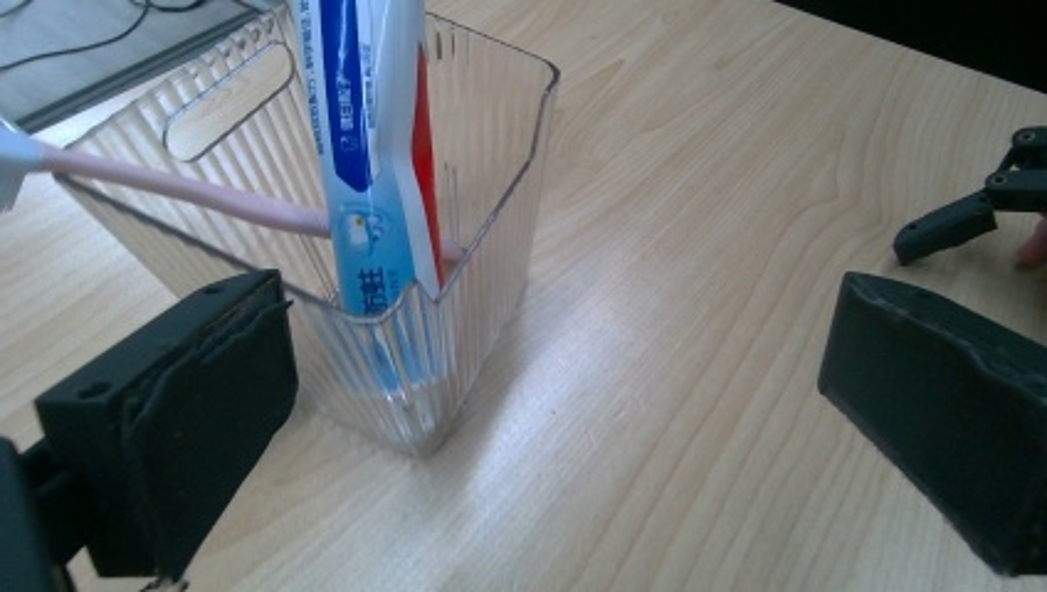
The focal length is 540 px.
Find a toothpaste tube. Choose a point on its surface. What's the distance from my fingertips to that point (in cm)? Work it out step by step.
Where the fingertips would meet: at (571, 305), depth ≈ 11.2 cm
Toothpaste tube: at (361, 33), depth ≈ 15.2 cm
Ahead = object depth - fingertip depth = 15.2 - 11.2 = 4.0 cm
Right of the fingertips ≈ -5.6 cm
Down from the fingertips ≈ -7.7 cm
Straight-line distance = sqrt(ahead^2 + right^2 + down^2) = sqrt(4.0^2 + (-5.6)^2 + (-7.7)^2) = 10.3 cm
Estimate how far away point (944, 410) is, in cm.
6.9
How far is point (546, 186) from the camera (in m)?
0.29
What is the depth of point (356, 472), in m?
0.20
